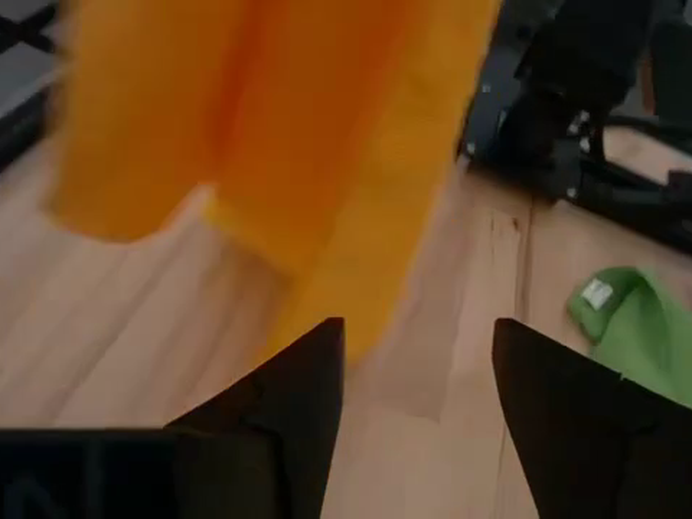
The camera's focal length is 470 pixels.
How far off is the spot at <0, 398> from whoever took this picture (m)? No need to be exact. 0.26 metres or so.
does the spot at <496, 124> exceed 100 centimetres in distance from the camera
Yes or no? No.
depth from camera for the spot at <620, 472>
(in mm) Close to 57 millimetres.
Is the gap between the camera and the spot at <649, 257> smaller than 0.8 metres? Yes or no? Yes.
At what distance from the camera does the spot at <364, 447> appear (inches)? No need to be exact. Somewhere near 11 inches.
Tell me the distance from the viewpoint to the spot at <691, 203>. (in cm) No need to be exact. That's 42 centimetres.
